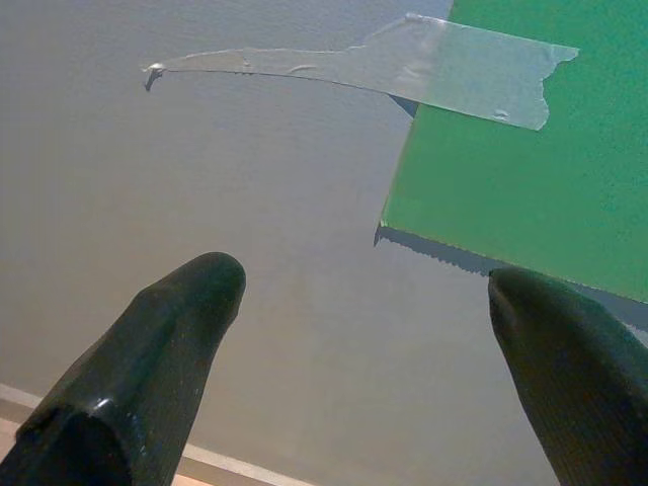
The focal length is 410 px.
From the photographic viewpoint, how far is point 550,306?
0.078 meters

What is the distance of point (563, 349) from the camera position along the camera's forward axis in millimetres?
73

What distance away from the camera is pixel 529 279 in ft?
0.296

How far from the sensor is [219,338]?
0.305 ft

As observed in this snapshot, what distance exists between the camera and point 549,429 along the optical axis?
7.7 cm

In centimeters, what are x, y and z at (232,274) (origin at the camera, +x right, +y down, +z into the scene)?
(-2.2, 0.8, 9.8)

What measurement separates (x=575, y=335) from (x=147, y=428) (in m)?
0.071

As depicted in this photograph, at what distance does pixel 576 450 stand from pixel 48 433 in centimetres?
8.1

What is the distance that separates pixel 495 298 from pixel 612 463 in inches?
1.63

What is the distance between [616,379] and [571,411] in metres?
0.013

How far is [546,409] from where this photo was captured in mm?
78

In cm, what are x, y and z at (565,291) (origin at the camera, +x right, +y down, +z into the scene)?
(4.7, 1.0, 8.1)

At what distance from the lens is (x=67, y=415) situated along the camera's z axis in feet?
0.181

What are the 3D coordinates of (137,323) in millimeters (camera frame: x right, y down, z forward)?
(-31, 14, 67)

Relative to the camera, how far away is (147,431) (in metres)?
0.062

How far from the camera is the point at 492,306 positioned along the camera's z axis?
10.1 cm
